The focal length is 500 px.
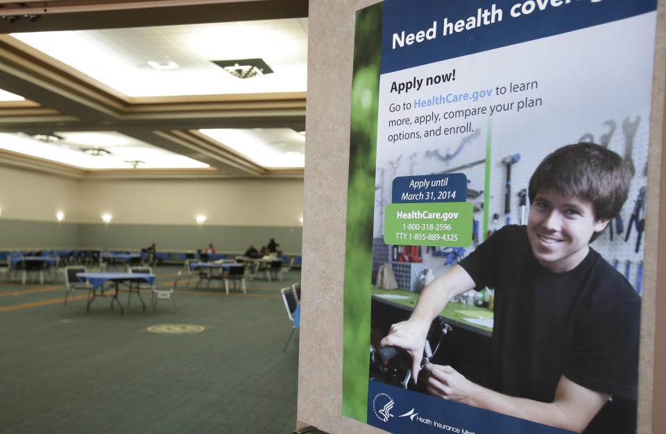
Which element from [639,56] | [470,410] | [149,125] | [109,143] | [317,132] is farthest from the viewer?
[109,143]

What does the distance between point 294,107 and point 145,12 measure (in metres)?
5.41

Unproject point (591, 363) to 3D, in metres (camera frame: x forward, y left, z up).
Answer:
(1.51, -0.78, -0.44)

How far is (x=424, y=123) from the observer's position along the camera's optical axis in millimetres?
1902

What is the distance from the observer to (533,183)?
5.29 feet

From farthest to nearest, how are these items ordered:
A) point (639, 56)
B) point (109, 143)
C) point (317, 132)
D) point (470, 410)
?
point (109, 143) > point (317, 132) > point (470, 410) > point (639, 56)

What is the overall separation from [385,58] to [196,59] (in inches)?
308

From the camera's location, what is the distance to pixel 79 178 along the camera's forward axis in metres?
22.8

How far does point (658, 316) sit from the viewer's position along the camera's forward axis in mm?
1414

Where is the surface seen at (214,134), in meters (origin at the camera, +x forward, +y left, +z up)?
(14.73, 3.50, 2.44)

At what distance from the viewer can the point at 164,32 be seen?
7.86 m

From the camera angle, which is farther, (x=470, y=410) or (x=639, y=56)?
(x=470, y=410)

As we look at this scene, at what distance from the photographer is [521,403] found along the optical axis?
165cm

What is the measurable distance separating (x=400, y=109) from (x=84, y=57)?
8.93 meters

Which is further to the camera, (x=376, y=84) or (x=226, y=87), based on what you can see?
(x=226, y=87)

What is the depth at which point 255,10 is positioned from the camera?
5000mm

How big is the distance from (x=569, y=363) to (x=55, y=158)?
845 inches

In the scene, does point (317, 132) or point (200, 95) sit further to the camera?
point (200, 95)

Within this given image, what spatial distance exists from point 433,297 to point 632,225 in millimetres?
690

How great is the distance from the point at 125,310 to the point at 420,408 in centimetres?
857

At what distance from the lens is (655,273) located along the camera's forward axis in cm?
142

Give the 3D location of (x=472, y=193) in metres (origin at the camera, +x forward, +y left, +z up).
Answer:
(1.76, -0.49, 0.08)

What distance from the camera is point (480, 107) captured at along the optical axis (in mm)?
1755
